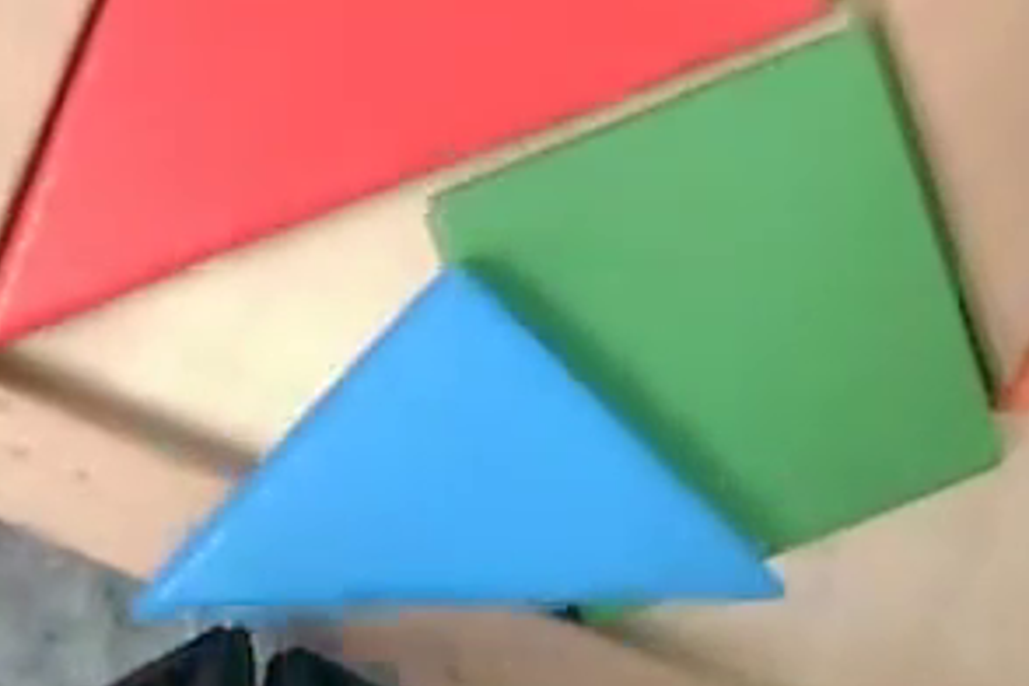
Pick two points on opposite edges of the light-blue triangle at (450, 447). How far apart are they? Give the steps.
Physical size ≈ 2.5 cm
Endpoints: (443, 274), (458, 603)
Size in pixels = √((458 − 443)² + (603 − 274)²) = 329 px
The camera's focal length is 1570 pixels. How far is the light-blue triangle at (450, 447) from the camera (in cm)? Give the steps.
Depth = focal length × physical size ÷ size in pixels = 1570 × 2.5 ÷ 329 = 11.9 cm
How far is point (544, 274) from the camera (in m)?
0.119
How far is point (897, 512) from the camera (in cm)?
13.2
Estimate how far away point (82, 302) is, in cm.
11.9
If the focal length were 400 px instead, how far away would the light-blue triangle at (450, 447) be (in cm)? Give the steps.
Depth = focal length × physical size ÷ size in pixels = 400 × 2.5 ÷ 329 = 3.0 cm
